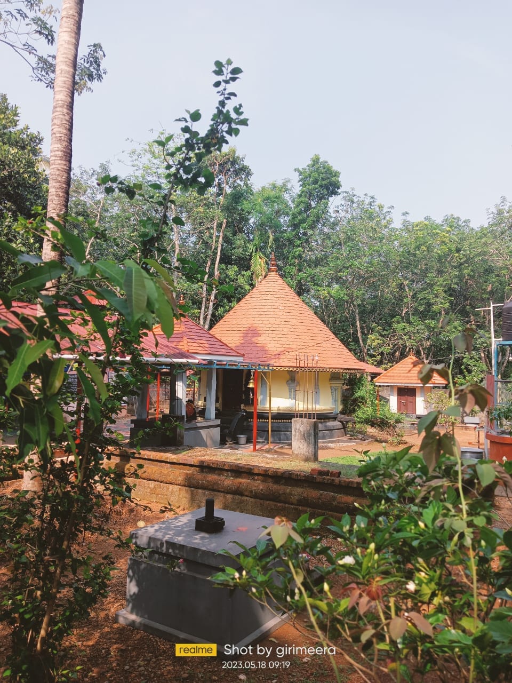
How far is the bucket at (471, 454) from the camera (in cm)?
743.8
